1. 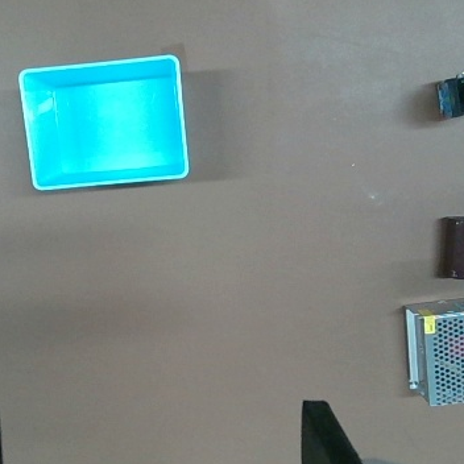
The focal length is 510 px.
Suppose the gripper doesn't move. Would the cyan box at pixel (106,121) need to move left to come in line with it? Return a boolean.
false

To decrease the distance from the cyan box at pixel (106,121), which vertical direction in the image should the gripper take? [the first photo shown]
up

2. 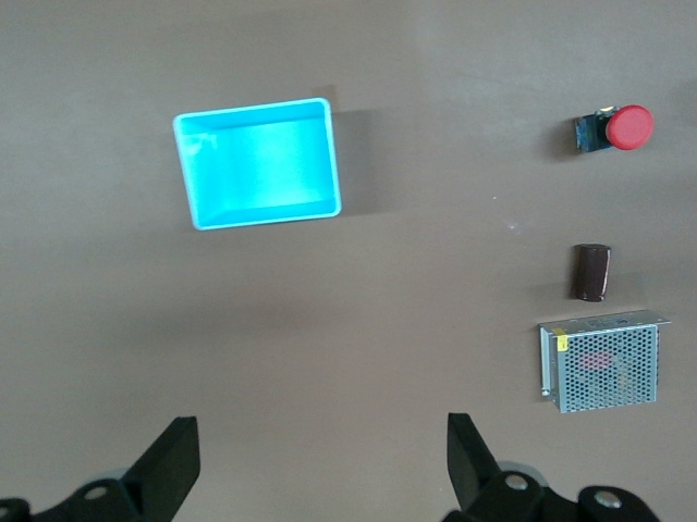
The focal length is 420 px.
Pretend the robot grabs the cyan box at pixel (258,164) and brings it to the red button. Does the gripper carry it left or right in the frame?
right

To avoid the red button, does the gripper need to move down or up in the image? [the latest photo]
down

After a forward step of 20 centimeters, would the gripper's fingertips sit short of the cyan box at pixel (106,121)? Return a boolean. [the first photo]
true

